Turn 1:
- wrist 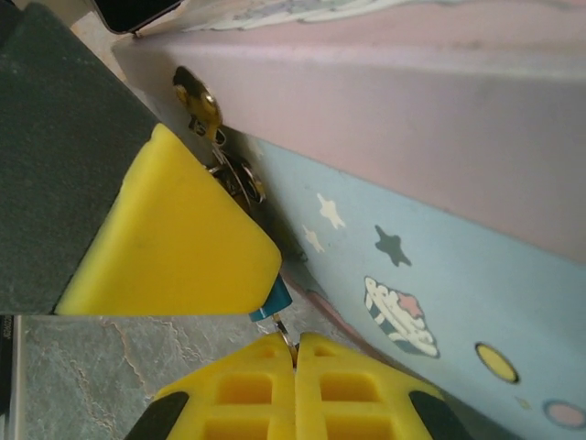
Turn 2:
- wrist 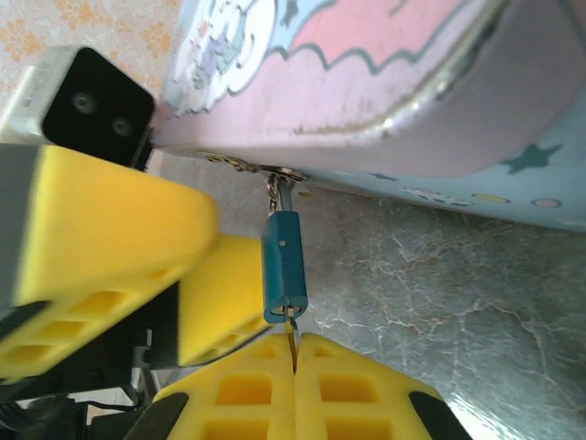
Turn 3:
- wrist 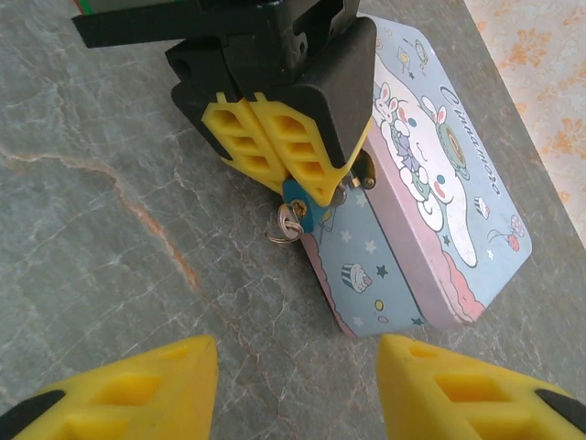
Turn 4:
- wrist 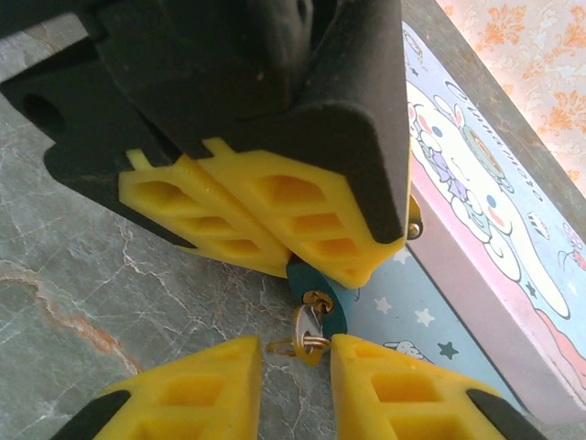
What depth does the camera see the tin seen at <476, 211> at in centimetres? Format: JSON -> {"answer_cm": 13}
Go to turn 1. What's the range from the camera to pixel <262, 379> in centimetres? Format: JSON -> {"answer_cm": 7}
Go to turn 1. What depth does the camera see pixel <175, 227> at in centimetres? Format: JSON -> {"answer_cm": 6}
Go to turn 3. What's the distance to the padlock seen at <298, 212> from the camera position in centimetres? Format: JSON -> {"answer_cm": 15}
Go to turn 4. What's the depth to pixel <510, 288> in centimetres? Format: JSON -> {"answer_cm": 11}
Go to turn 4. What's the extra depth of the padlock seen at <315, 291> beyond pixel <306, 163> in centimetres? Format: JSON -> {"answer_cm": 5}
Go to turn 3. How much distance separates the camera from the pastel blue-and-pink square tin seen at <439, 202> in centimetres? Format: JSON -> {"answer_cm": 18}
